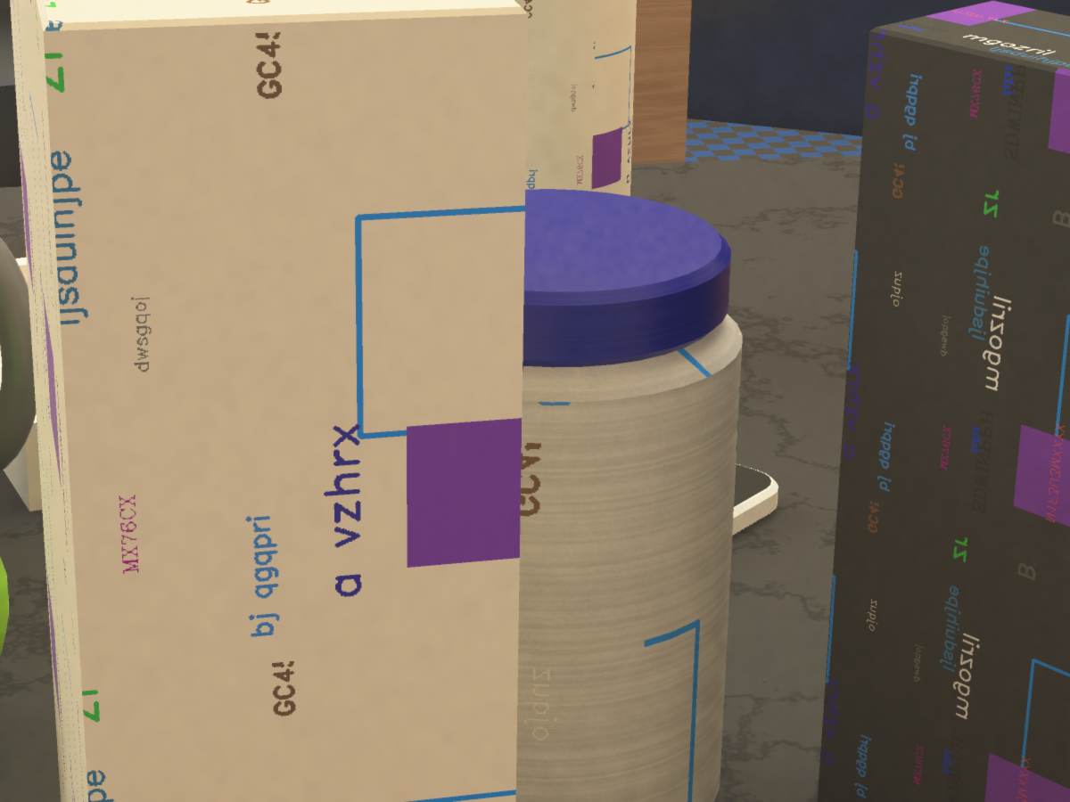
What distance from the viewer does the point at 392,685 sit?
0.35m

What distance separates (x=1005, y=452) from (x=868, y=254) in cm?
4.6

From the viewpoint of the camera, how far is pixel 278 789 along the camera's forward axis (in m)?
0.35

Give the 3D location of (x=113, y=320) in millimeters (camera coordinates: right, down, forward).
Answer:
(-55, -10, 317)

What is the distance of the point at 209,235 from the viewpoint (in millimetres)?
316

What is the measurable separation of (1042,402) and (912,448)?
0.111ft

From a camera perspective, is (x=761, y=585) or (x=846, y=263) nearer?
(x=761, y=585)

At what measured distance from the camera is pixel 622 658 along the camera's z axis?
47.8cm

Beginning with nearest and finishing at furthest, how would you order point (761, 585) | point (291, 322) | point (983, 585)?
point (291, 322)
point (983, 585)
point (761, 585)

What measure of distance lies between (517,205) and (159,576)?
0.07 meters

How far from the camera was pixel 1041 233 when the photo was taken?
43.9 centimetres

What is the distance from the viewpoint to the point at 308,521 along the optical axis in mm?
334

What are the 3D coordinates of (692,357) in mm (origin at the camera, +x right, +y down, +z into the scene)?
(30, -8, 469)

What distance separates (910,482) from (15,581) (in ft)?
0.84

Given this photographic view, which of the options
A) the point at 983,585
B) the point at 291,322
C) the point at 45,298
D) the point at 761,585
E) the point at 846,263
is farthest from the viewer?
the point at 846,263

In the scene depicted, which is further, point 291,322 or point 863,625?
point 863,625

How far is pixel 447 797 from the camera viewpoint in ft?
1.17

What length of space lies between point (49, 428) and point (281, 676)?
0.269 ft

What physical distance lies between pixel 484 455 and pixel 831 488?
0.36 m

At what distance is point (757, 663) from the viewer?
1.929 ft

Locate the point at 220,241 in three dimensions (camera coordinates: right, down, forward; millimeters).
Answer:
(-41, -21, 316)

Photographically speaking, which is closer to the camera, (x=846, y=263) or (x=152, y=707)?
(x=152, y=707)

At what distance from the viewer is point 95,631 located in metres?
0.33
